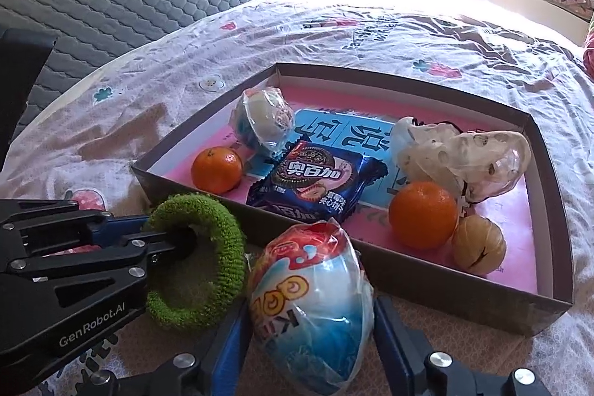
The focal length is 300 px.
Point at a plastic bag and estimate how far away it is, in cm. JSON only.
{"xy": [309, 290], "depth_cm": 9.5}
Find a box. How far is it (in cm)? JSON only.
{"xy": [528, 293], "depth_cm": 10.8}
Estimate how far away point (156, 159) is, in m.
0.215
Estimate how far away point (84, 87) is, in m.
0.424
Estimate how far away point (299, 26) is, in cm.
48.8
